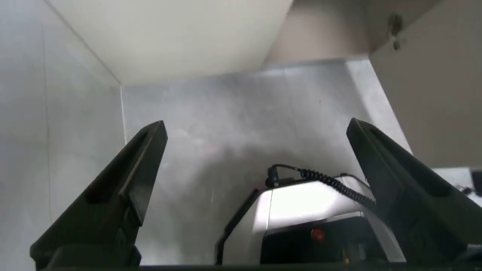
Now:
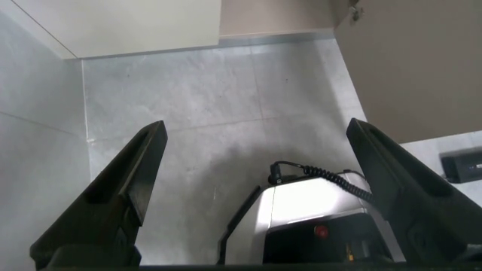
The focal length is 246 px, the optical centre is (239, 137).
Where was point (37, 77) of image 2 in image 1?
[93, 109]
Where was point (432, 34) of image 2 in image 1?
out of view
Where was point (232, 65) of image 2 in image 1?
[268, 87]
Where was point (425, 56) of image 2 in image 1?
[477, 91]
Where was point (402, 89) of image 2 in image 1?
[447, 119]
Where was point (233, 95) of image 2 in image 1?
[269, 118]
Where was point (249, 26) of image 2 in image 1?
[291, 53]
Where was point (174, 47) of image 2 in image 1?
[218, 73]
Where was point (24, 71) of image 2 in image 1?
[85, 104]
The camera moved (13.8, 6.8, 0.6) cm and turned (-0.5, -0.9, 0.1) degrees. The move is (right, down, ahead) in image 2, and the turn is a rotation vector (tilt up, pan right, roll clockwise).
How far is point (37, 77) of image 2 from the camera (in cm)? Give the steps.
Match in image 1: (93, 109)
Lens distortion: small
Without the rotation = (93, 109) rotated by (0.5, 0.9, -0.1) degrees = (98, 107)
Parallax in x = 98 - 37 = 61 px
Pixels from centre = 98 - 239 = -141 px
Depth = (focal length * move right - pixels from centre * move ahead) / parallax = (246 * 13.8 - (-141) * 0.6) / 61 = (3394.8 - (-84.6)) / 61 = 3479.4 / 61 = 57.0 cm
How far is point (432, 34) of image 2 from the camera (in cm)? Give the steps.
Match in image 1: out of view, so can't triangulate
Depth ~ 51.2 cm
